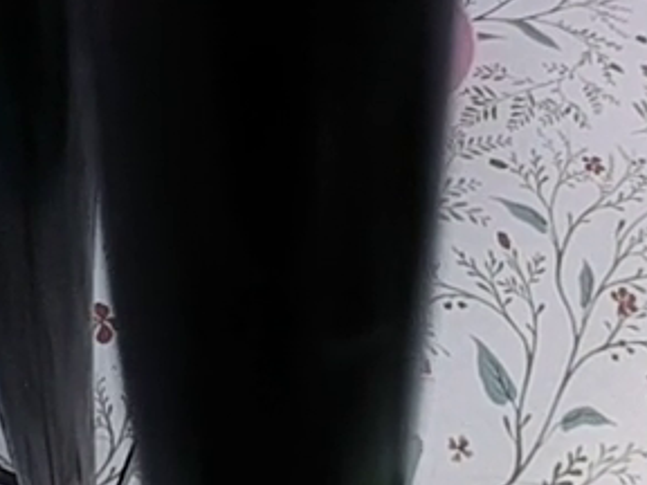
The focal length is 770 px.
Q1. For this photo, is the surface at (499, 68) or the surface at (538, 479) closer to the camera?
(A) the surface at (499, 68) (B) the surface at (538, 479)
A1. (B)

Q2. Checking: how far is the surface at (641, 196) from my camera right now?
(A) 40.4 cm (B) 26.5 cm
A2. (A)

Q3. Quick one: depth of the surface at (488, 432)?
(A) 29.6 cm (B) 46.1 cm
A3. (A)

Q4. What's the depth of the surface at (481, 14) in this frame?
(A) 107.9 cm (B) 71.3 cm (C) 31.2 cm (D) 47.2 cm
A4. (D)

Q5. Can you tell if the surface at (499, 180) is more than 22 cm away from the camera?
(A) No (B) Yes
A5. (B)

